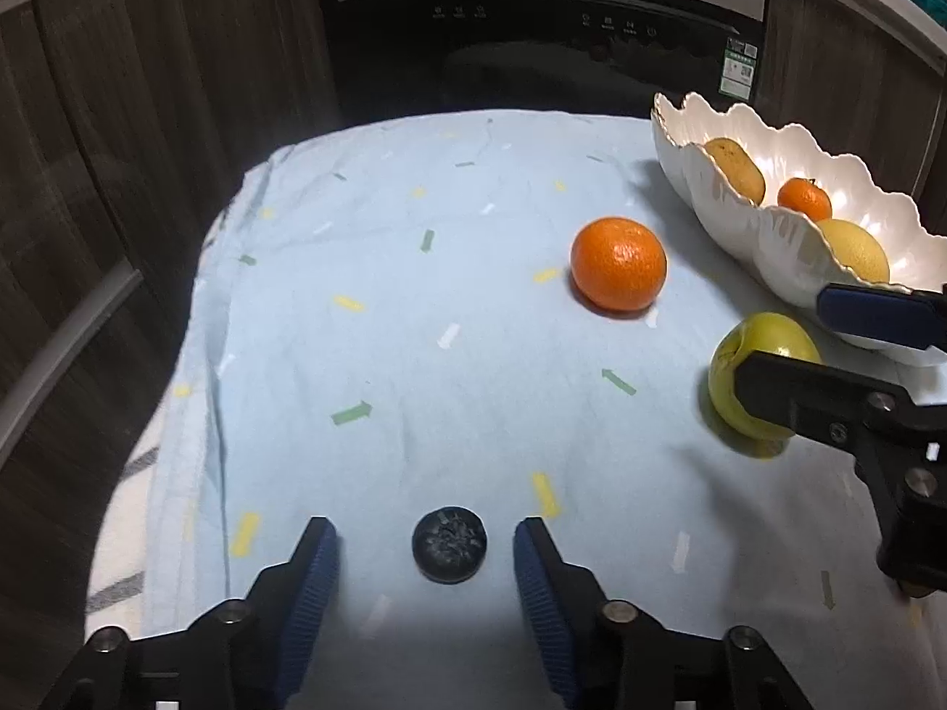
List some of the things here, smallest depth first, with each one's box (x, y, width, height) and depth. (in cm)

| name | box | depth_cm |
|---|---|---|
| blueberry | [412, 507, 75, 77] | 11.7 |
| orange fruit | [571, 217, 96, 95] | 16.5 |
| yellow fruit | [703, 137, 63, 69] | 20.9 |

